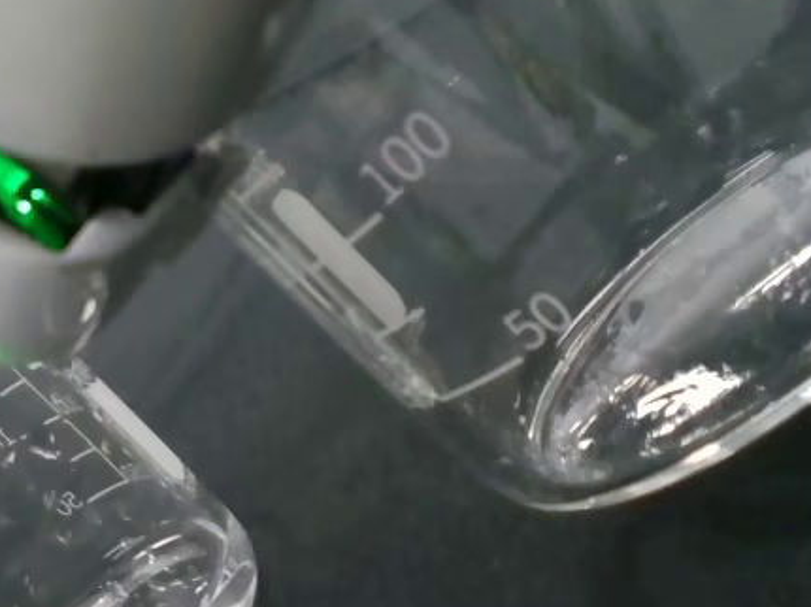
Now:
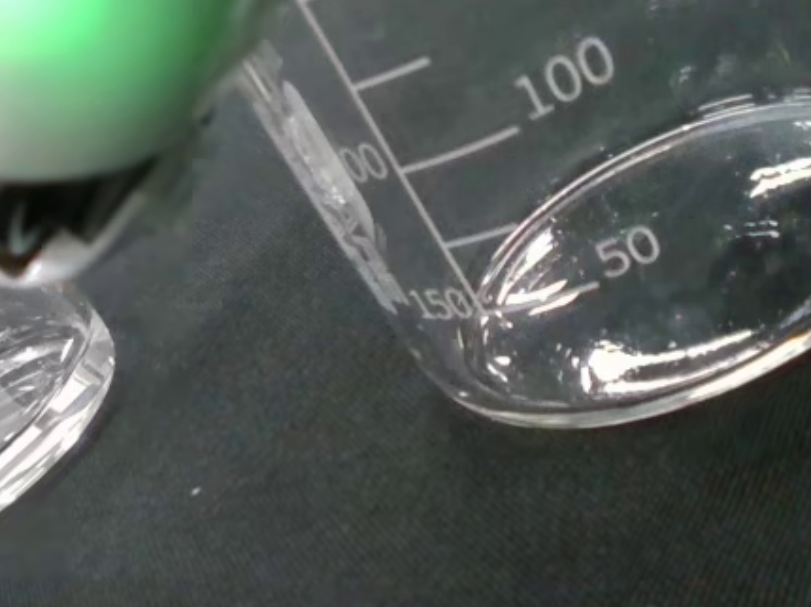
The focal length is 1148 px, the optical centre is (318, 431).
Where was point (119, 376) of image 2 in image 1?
[266, 580]
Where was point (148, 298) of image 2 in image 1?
[279, 488]
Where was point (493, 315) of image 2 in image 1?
moved
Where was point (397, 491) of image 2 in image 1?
out of view
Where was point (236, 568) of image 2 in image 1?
out of view
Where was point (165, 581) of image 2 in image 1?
out of view
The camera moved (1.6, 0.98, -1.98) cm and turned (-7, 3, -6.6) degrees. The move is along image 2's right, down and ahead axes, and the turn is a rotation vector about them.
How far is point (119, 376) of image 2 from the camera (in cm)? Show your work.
Same point in image 1: (266, 580)
Lens distortion: small
Corrected for the turn = (266, 580) rotated by (7, -3, 6.6) degrees = (198, 429)
Parallax in x = 198 − 119 = 79 px
Pixels from centre = 198 − 318 = -120 px
Depth = (focal length × move right − pixels from centre × move ahead) / parallax = (1148 × 1.6 − (-120) × (-1.98)) / 79 = (1836.8 − 237.6) / 79 = 1599.2 / 79 = 20.2 cm
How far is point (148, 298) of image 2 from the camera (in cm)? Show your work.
Same point in image 1: (279, 488)
Lens distortion: small
Corrected for the turn = (279, 488) rotated by (7, -3, 6.6) degrees = (220, 339)
Parallax in x = 220 − 148 = 72 px
Pixels from centre = 220 − 318 = -98 px
Depth = (focal length × move right − pixels from centre × move ahead) / parallax = (1148 × 1.6 − (-98) × (-1.98)) / 72 = (1836.8 − 194.04) / 72 = 1642.76 / 72 = 22.8 cm
